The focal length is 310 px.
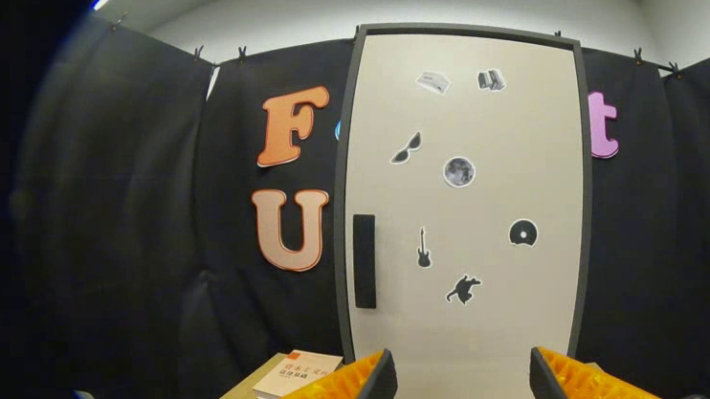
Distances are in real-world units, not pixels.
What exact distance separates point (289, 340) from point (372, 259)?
0.956 meters

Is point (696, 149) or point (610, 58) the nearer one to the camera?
point (696, 149)

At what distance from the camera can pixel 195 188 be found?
1228 millimetres

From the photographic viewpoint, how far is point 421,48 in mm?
420

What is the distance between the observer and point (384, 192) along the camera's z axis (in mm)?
426

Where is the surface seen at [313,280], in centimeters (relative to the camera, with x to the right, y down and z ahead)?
(-16.2, 32.3, 109.2)

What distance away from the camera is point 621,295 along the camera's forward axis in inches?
29.86

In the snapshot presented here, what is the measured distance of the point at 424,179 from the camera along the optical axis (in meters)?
0.411

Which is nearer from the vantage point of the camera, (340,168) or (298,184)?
(340,168)

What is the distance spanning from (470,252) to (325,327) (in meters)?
0.867

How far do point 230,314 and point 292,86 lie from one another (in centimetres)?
106.2

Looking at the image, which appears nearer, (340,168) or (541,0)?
(340,168)

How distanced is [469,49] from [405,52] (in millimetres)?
96

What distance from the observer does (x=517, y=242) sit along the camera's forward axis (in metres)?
0.372

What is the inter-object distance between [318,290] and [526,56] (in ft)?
3.333

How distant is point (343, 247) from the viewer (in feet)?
1.434

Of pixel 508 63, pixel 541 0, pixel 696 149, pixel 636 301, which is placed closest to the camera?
pixel 508 63

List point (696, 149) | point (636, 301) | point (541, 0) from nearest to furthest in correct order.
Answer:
point (696, 149), point (636, 301), point (541, 0)

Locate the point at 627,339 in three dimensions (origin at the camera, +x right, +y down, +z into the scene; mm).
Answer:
(964, 608, 720)

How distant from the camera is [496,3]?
100.7 centimetres

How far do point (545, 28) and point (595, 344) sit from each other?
149.5 centimetres

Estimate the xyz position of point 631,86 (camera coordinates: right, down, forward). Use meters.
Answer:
(1.012, -0.567, 0.800)

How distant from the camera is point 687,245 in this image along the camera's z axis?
0.601 meters
